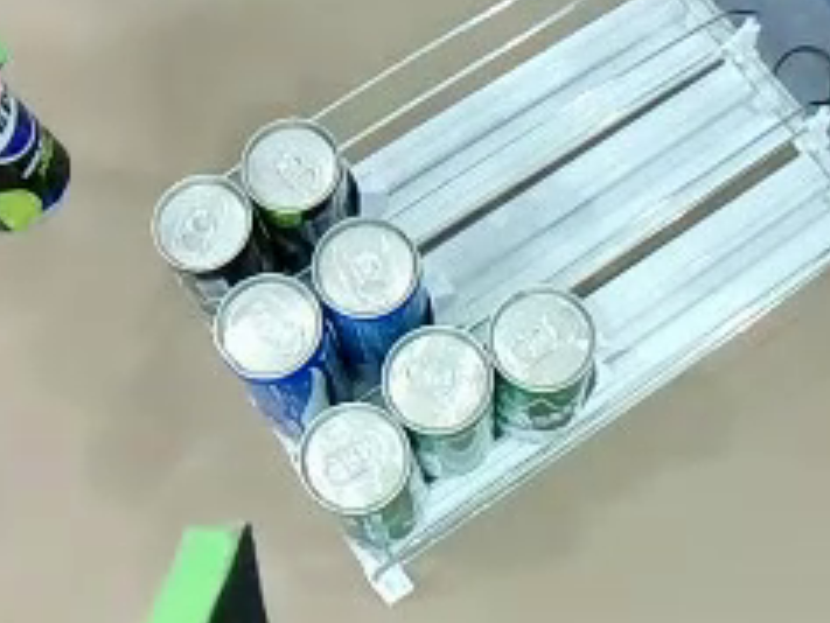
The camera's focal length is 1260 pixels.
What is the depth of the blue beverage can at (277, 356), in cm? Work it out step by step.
Actual span ≈ 4.6 cm
Endpoints: (243, 379), (324, 325)
Span in pixels = √((324 - 243)² + (379 - 325)²) = 97 px
Distance = focal length · actual span / span in pixels = 1260 · 4.6 / 97 = 59.8 cm
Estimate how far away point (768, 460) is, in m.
0.71
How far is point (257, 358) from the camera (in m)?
0.57
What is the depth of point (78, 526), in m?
0.67
